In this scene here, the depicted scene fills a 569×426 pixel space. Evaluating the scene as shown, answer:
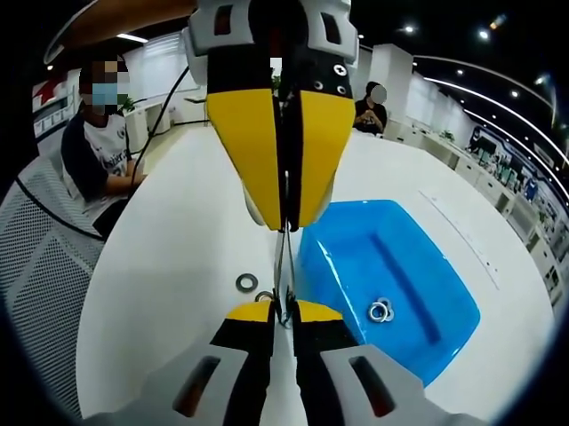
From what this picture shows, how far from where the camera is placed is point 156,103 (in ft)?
8.540

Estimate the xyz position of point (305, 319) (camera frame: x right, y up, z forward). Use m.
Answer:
(0.009, -0.049, 0.081)

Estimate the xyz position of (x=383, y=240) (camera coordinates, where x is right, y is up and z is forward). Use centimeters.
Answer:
(11.6, -2.7, 20.3)

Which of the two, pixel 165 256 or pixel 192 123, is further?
pixel 192 123

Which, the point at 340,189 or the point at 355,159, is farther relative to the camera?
the point at 355,159

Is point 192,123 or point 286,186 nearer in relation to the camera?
point 286,186

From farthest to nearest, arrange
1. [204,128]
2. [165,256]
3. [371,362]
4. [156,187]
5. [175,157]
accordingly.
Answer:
[204,128] → [175,157] → [156,187] → [165,256] → [371,362]

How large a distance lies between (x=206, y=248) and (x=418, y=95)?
5.762 m

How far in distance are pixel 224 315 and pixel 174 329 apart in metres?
0.045

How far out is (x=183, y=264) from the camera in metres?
0.159

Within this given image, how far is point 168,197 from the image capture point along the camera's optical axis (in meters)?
0.238

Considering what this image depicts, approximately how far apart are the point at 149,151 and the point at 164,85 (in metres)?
1.985

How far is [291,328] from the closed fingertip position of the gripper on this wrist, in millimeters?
25

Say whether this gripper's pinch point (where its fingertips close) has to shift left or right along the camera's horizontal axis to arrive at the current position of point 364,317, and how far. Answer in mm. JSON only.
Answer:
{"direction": "right", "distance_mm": 63}

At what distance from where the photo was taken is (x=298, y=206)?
62 mm

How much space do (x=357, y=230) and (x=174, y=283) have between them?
0.640 feet

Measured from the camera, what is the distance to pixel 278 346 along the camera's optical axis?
0.376ft

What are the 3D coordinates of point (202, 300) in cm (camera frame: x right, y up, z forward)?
(-7.0, -7.0, 13.5)

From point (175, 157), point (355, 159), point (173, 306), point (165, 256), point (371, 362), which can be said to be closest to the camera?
point (371, 362)

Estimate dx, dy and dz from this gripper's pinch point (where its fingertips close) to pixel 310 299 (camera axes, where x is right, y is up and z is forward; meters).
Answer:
(0.017, -0.008, 0.023)

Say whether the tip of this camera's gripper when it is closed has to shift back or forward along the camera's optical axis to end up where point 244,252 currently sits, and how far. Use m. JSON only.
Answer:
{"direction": "forward", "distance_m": 0.057}

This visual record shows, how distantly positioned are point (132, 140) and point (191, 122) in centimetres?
174.0

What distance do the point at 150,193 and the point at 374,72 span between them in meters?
4.681

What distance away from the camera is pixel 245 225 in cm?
21.2

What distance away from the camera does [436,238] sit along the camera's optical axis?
0.230 metres

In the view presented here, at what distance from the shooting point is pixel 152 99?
2.851 m

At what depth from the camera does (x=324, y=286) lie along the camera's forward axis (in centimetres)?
13.0
